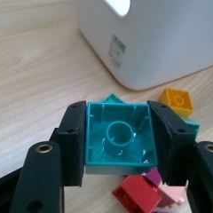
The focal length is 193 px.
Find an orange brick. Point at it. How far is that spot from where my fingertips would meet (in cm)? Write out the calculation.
Where the fingertips would meet: pixel (114, 119), depth ≈ 11.4 cm
Orange brick: pixel (177, 99), depth ≈ 24.1 cm
Forward = object depth - fingertip depth = 24.1 - 11.4 = 12.7 cm
Right of the fingertips ≈ 9.0 cm
Down from the fingertips ≈ -1.6 cm
Distance = √(forward² + right² + down²) = √(12.7² + 9.0² + (-1.6)²) = 15.6 cm
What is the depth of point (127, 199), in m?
0.162
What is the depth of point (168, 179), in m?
0.078
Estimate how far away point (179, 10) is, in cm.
15.6
